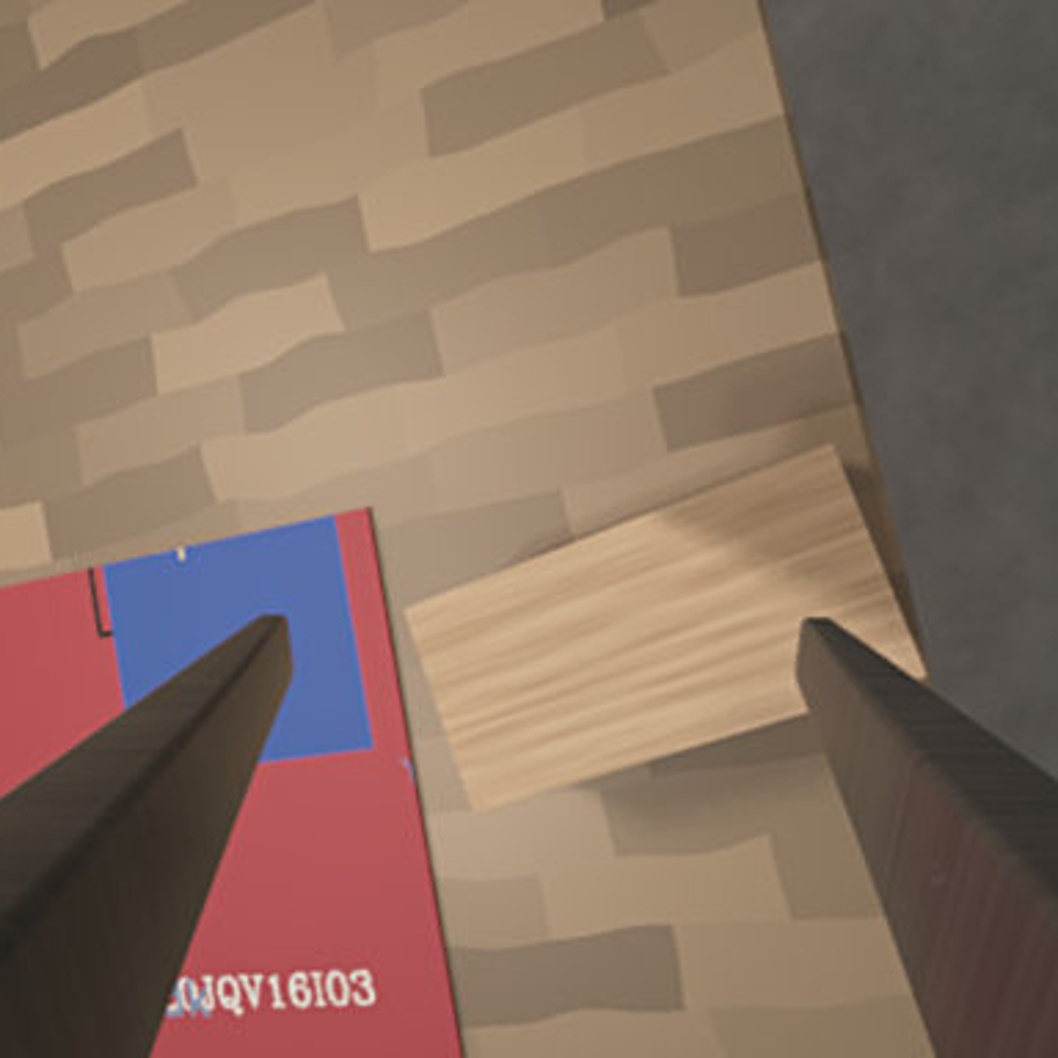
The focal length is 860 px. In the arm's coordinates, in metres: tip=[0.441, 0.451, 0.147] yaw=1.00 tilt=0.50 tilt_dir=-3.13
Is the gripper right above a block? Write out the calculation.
Block: at (654, 632)
Spot straight below the gripper: (629, 605)
Offset right in the image ≈ 0.005 m
Offset up in the image ≈ -0.005 m
Image right, in the arm's axes = (cos(yaw), sin(yaw)) = (cos(1.00), sin(1.00)) = (0.540, 0.841)
Image up, in the arm's axes = (-sin(yaw), cos(yaw)) = (-0.841, 0.540)
Move = offset right × image right + offset up × image up = 0.005 × (0.540, 0.841) + (-0.005) × (-0.841, 0.540) = (0.007, 0.002) m
Goal = tip + move = (0.441, 0.451) + (0.007, 0.002) = (0.448, 0.453) m
Distance to move = √(0.007² + 0.002²) = 0.007 m
Lined up (within 0.02 m)? 0.007 < 0.02, so yes
